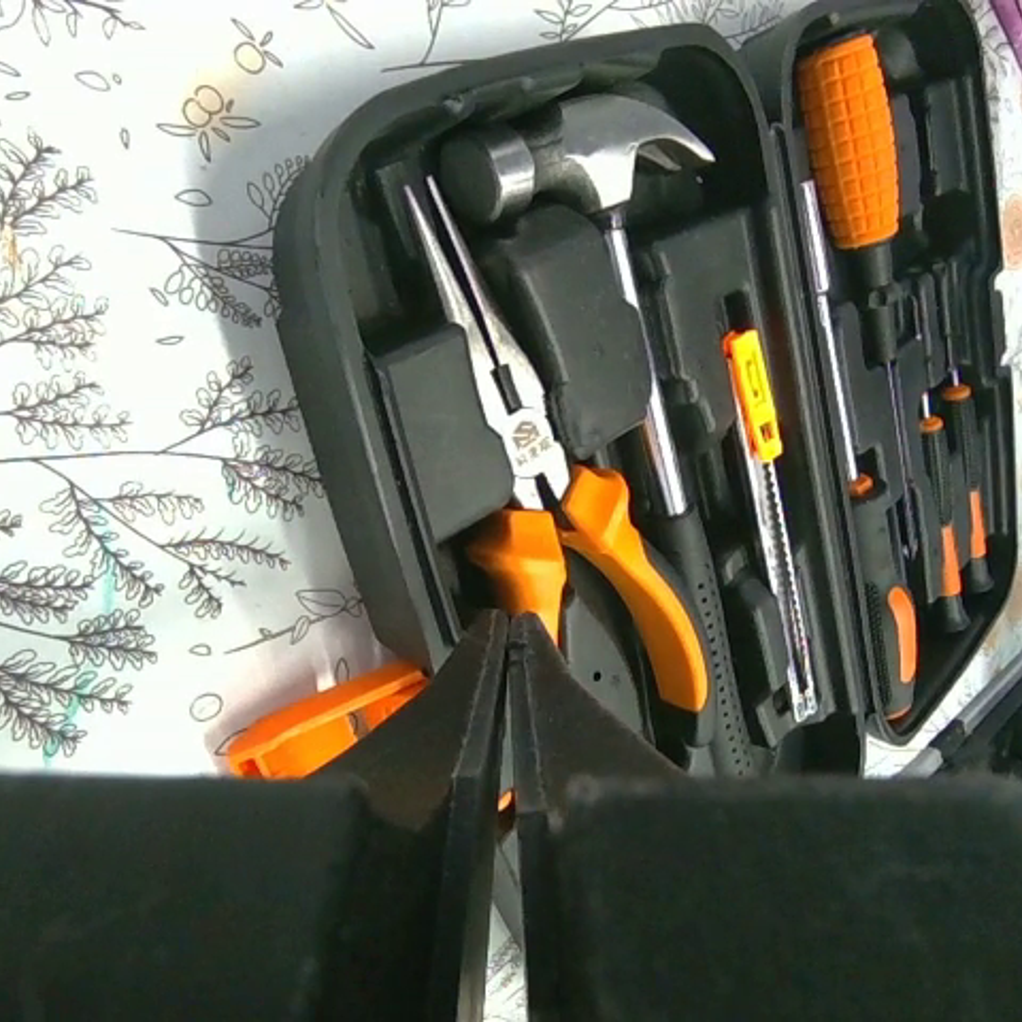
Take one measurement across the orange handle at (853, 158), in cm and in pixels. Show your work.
Physical size ≈ 6.0 cm
Opposite edges: (835, 45), (868, 243)
Size in the image = √((868 - 835)² + (243 - 45)²) = 201 px
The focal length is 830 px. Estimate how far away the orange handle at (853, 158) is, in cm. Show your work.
Depth = focal length · physical size / size in the image = 830 · 6.0 / 201 = 24.8 cm
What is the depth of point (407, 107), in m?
0.15
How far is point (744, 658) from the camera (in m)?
0.25
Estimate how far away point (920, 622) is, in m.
0.34
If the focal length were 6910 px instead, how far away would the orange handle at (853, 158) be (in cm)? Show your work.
Depth = focal length · physical size / size in the image = 6910 · 6.0 / 201 = 206.3 cm
